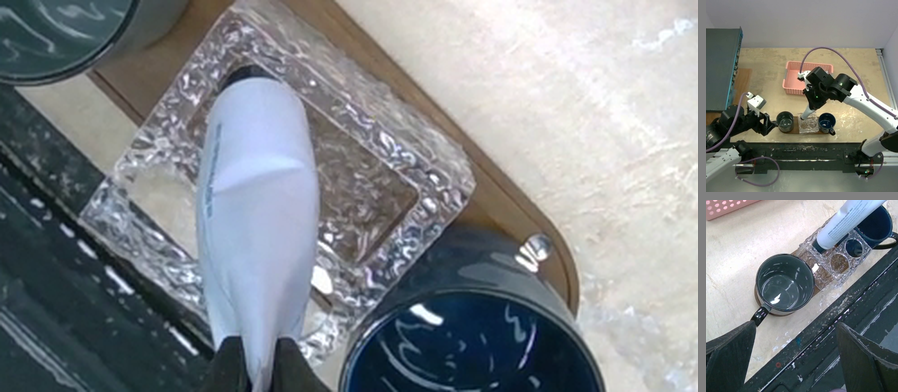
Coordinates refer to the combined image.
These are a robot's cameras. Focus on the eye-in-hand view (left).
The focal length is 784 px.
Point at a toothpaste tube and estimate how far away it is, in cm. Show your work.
Position in the image: (254, 198)
Edge pixels: (198, 244), (315, 244)
Apparent span = 315 - 198 = 117 px
Real span ~ 2.7 cm
Distance from the camera = focal length * real span / apparent span = 784 * 2.7 / 117 = 18.1 cm
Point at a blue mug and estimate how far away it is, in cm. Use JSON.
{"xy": [470, 369], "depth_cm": 33.2}
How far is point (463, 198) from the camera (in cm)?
25.2
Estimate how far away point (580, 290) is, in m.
0.363
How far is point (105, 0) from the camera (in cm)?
32.9
